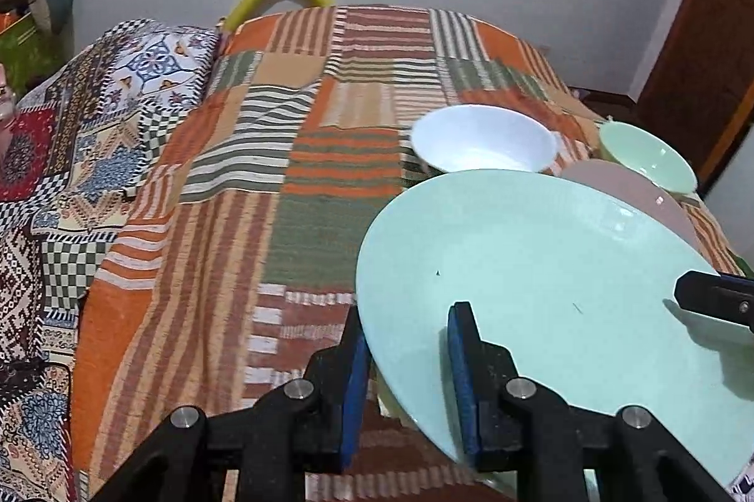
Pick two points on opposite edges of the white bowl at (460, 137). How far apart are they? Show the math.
Physical size ≈ 14.6 cm
Edges: (410, 138), (555, 138)
Size in pixels = 555 − 410 = 145 px
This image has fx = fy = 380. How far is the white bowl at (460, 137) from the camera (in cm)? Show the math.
Distance from the camera = focal length × physical size ÷ size in pixels = 380 × 14.6 ÷ 145 = 38.3 cm
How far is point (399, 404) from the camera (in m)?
0.092
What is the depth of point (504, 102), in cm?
56.3
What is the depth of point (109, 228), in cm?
38.5
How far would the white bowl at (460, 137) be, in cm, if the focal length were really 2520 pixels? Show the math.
Distance from the camera = focal length × physical size ÷ size in pixels = 2520 × 14.6 ÷ 145 = 253.7 cm
